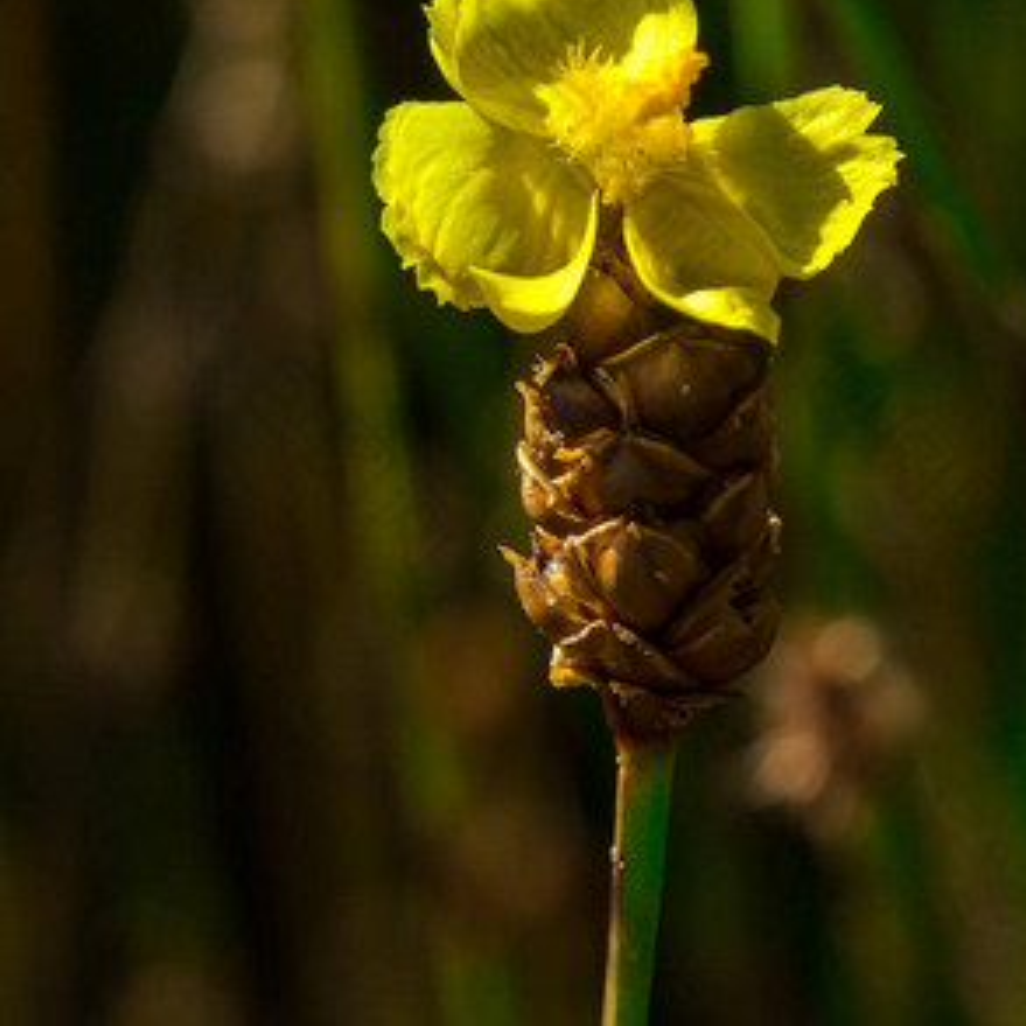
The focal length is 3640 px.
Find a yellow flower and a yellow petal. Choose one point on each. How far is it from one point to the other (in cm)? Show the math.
Yellow flower: pixel (614, 141), depth ≈ 14.8 cm
Yellow petal: pixel (558, 22), depth ≈ 15.6 cm
Offset across the image ≈ 0.6 cm
Depth offset = 15.6 − 14.8 = 0.8 cm
Distance = √(offset across the image² + depth offset²) = √(0.6² + 0.8²) = 1.0 cm
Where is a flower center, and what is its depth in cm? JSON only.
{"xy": [621, 117], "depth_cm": 14.8}
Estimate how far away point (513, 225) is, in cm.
14.9
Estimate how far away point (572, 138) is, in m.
0.15
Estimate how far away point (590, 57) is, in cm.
15.5
